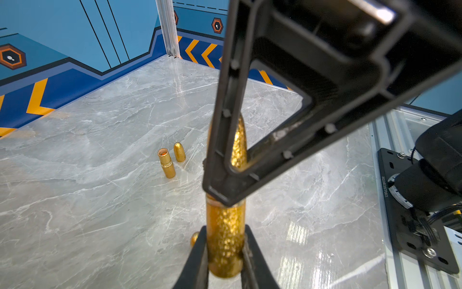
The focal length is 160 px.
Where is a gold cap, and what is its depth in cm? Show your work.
Pixel: (178, 149)
Edge pixels: (176, 142), (182, 161)
Size in the image = √((182 − 176)² + (161 − 142)²) = 20 px
Real size ≈ 3.9 cm
Distance = focal length × real size / size in the image = 160 × 3.9 / 20 = 31.2 cm
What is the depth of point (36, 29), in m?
0.362
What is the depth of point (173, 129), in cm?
37.3
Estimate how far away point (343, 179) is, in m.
0.303
